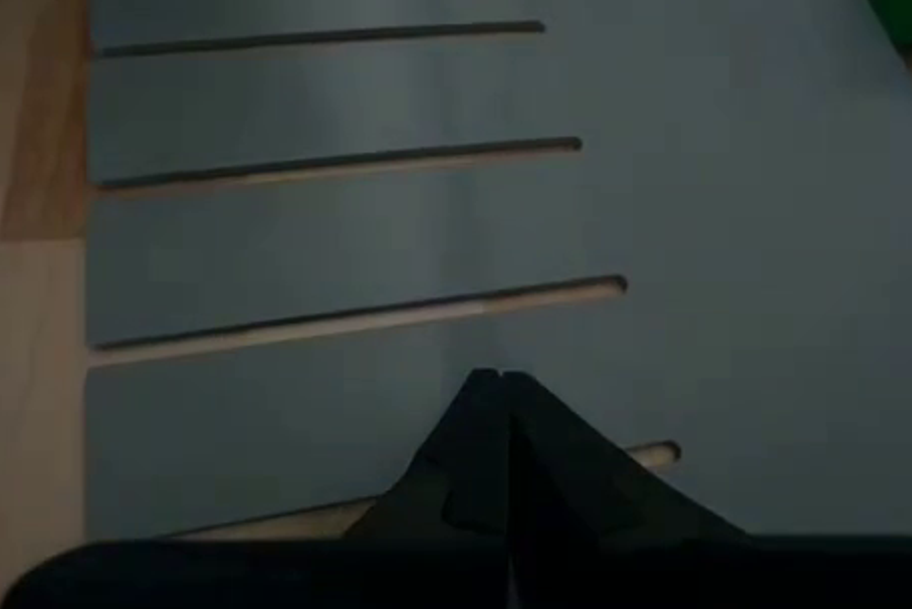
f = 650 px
1. How long is the grey divider at (191, 111) please (cm)?
Around 8.4 cm.
2. camera to the grey slotted sheet at (822, 342) distance pls
(Unit: cm)
Around 11.2 cm.
